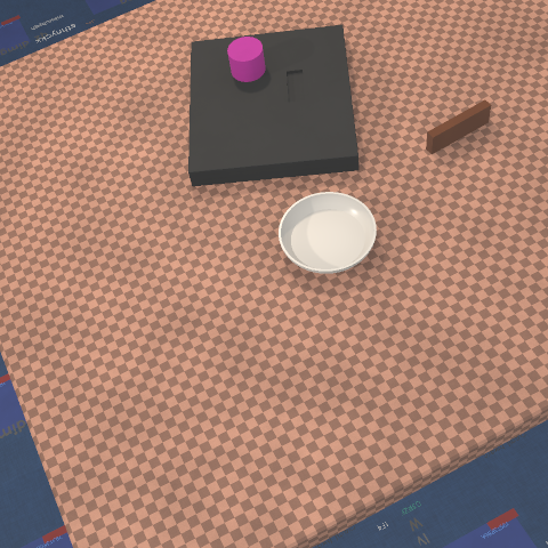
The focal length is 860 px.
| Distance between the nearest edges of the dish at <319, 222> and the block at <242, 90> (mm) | 34 mm |
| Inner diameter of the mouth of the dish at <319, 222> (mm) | 81 mm |
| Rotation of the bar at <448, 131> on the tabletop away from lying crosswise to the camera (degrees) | 32° |
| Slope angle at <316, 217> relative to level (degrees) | 1° |
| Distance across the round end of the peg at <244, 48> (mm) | 34 mm |
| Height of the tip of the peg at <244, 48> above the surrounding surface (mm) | 27 mm |
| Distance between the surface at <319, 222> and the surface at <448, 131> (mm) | 146 mm |
